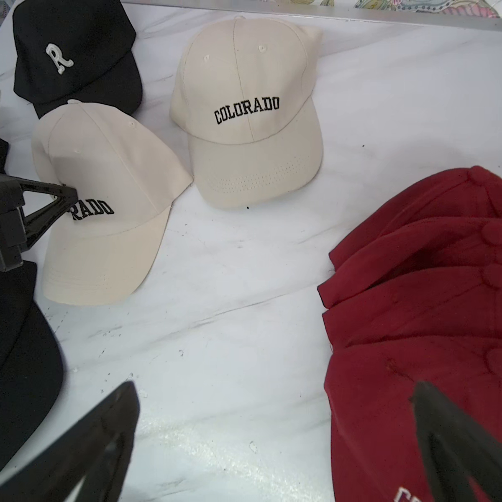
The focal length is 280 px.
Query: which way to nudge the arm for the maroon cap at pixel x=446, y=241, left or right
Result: right
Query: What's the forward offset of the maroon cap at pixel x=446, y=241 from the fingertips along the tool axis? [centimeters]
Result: 12.7
